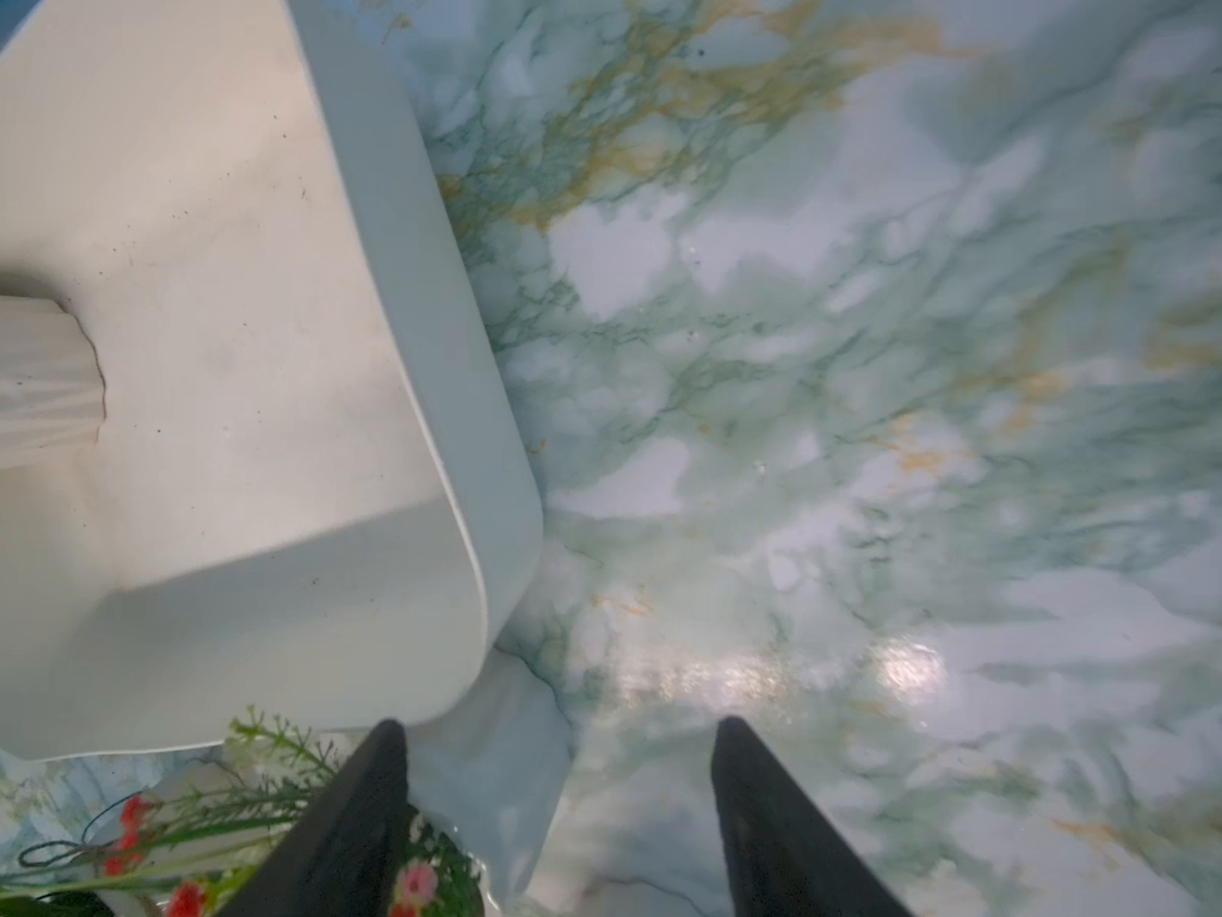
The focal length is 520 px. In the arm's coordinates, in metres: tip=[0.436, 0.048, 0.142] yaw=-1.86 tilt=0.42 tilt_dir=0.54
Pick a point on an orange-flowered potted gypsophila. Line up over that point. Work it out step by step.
Orange-flowered potted gypsophila: at (158, 867)
Going straight down, the gripper lands at: (643, 527)
Gap right in the image ≈ -0.123 m
Gap up in the image ≈ -0.075 m
Image right, in the arm's axes = (cos(yaw), sin(yaw)) = (cos(-1.86), sin(-1.86)) = (-0.285, -0.958)
Image up, in the arm's axes = (-sin(yaw), cos(yaw)) = (0.958, -0.285)
Move = gap right × image right + gap up × image up = -0.123 × (-0.285, -0.958) + (-0.075) × (0.958, -0.285) = (-0.037, 0.139) m
Target = tip + move = (0.436, 0.048) + (-0.037, 0.139) = (0.399, 0.187) m
Length of the move = √((-0.037)² + 0.139²) = 0.144 m
Lined up to begin with (within 0.02 m)? 0.144 ≥ 0.02, so no
